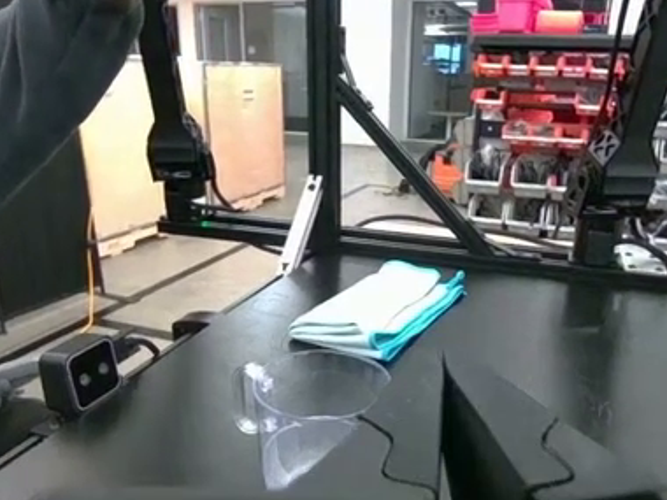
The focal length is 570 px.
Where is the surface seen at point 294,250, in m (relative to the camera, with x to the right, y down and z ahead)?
(-0.049, 0.001, 0.746)

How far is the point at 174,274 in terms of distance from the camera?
317.5 cm

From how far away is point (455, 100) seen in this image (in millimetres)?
4553

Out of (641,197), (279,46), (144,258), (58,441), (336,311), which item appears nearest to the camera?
(58,441)

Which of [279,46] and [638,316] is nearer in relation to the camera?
[638,316]

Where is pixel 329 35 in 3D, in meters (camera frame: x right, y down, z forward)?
(-0.004, -0.270, 0.731)

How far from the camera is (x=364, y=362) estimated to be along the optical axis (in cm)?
49.4

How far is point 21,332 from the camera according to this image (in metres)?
2.50

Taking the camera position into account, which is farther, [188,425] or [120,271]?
[120,271]

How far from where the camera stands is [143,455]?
1.249ft

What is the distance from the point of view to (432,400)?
77mm

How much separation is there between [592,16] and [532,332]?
2.19 metres

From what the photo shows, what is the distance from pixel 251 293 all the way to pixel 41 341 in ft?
6.94

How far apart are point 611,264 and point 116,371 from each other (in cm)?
56.4

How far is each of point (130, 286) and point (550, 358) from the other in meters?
2.80

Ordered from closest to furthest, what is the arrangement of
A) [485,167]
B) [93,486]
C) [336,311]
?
[93,486] → [336,311] → [485,167]

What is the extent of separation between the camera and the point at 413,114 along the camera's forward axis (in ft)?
15.34

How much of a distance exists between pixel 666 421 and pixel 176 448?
0.35 m

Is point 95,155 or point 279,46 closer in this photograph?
point 95,155

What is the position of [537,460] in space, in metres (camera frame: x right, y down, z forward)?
(0.022, 0.023, 0.059)

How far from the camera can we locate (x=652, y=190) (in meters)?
0.63

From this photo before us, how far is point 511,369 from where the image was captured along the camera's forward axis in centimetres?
47.8
